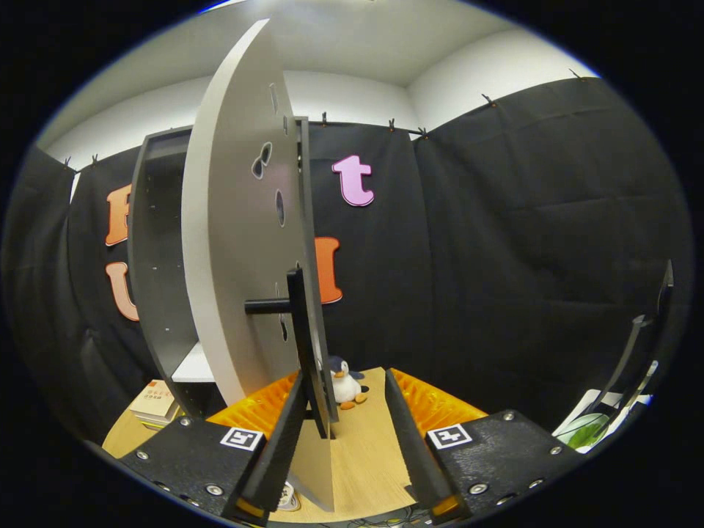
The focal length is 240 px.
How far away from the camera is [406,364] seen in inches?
45.16

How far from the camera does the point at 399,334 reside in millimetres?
1140

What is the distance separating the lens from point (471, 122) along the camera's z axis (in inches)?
33.55

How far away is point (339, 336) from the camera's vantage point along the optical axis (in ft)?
3.465

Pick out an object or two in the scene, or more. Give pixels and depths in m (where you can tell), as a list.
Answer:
- black handle [301, 323]
- small penguin toy [347, 385]: 0.695 m
- black stand [629, 352]
- wooden table [364, 455]
- white shelf [195, 367]: 0.428 m
- shoe cabinet [155, 264]: 0.415 m

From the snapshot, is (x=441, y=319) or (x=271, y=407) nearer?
(x=271, y=407)

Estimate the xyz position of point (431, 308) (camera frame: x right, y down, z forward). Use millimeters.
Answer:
(421, 265, 1200)

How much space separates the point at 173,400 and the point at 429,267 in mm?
1296

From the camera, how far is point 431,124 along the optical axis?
1196 millimetres

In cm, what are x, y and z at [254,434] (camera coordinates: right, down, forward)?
(-3.6, 7.2, 6.2)

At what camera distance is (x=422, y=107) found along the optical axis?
1230 millimetres

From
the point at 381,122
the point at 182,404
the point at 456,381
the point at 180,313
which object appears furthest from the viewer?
the point at 381,122

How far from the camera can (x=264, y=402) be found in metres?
0.097

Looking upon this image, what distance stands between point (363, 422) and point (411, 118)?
73.35 inches

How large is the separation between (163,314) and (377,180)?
43.40 inches

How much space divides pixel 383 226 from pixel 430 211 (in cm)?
29.3

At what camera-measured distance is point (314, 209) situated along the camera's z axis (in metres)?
1.040

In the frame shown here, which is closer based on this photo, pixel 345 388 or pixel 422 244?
pixel 345 388
